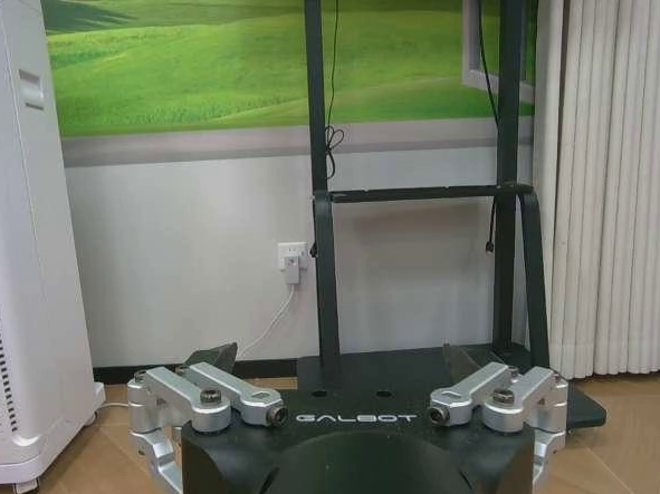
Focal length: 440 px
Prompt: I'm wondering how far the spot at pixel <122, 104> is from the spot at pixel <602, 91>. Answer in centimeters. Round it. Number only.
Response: 131

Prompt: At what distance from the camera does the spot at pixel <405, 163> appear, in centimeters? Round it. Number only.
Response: 131

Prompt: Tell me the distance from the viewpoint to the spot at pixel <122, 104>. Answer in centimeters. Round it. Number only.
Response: 124

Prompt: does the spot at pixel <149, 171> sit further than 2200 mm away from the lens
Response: no

